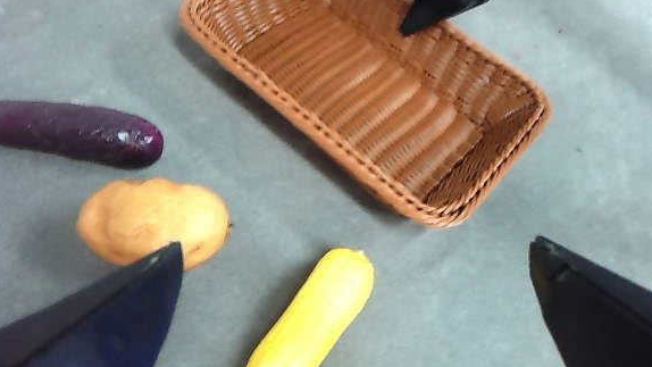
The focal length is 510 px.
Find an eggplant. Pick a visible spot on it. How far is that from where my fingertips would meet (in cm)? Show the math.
Where the fingertips would meet: at (358, 256), depth ≈ 13.3 cm
Eggplant: at (89, 133), depth ≈ 38.0 cm
Forward = object depth − fingertip depth = 38.0 − 13.3 = 24.7 cm
Right of the fingertips ≈ -19.7 cm
Down from the fingertips ≈ -4.1 cm
Straight-line distance = √(forward² + right² + down²) = √(24.7² + (-19.7)² + (-4.1)²) = 31.9 cm
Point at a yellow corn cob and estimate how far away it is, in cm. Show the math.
Position in the image: (285, 360)
Opposite edges: (276, 324), (324, 359)
Size in the image = √((324 − 276)² + (359 − 324)²) = 59 px
Real size ≈ 3.7 cm
Depth = focal length × real size / size in the image = 510 × 3.7 / 59 = 32.0 cm
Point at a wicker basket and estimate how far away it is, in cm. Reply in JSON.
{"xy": [424, 114], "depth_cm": 50.4}
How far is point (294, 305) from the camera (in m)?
0.341
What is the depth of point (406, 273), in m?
0.406
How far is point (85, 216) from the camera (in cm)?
33.3
